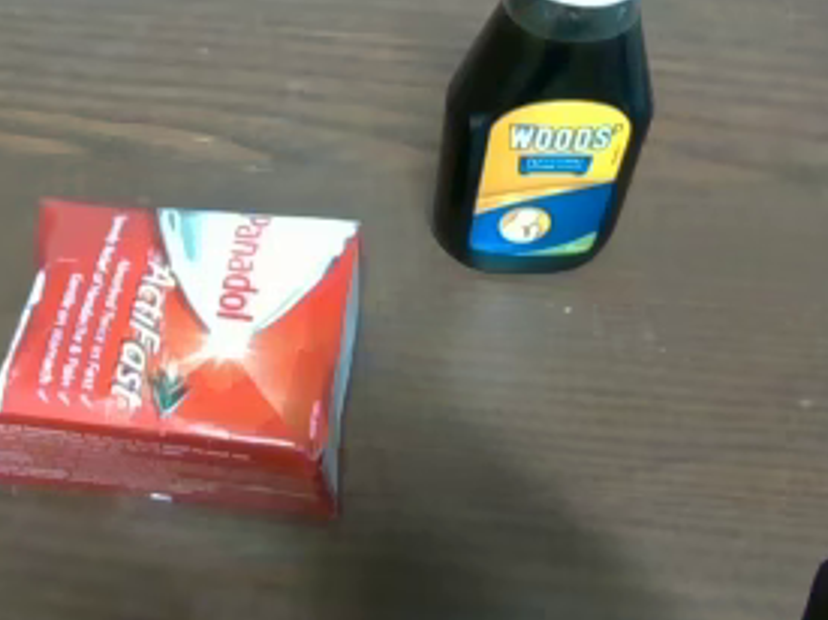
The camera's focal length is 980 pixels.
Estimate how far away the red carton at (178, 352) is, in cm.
22.9
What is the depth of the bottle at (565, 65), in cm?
23.4
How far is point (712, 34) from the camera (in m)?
0.359
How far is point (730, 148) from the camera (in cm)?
31.8
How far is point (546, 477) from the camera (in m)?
0.241
